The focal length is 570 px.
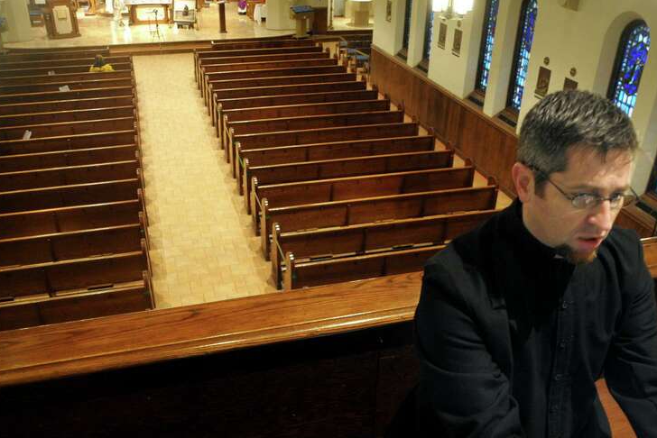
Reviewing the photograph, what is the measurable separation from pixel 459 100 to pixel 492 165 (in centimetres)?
154

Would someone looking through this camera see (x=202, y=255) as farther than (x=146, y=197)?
No

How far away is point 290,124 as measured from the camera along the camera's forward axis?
899cm

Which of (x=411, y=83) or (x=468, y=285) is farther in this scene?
(x=411, y=83)

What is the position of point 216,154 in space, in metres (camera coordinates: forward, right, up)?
(9.67, -1.89, 1.07)

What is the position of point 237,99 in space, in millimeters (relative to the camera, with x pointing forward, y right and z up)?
(10073, -1577, 2057)

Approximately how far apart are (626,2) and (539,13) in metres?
1.70

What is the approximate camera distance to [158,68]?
1524cm

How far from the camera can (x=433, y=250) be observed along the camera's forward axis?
528cm

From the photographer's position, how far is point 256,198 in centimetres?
670

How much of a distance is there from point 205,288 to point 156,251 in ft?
3.33

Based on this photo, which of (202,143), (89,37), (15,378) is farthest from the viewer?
(89,37)

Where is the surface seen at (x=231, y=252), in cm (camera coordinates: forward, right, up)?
(665, -113, -40)

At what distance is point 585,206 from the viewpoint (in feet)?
4.39

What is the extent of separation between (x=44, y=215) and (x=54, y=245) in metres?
0.60

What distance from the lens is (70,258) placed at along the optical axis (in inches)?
215

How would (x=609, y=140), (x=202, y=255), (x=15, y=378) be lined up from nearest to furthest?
(x=609, y=140), (x=15, y=378), (x=202, y=255)

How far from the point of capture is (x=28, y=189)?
254 inches

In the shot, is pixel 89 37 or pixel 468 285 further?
pixel 89 37

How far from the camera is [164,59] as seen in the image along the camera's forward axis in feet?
53.2

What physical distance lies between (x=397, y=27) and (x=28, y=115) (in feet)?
26.2

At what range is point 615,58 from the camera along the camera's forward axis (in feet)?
23.5

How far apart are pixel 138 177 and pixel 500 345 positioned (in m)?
6.34
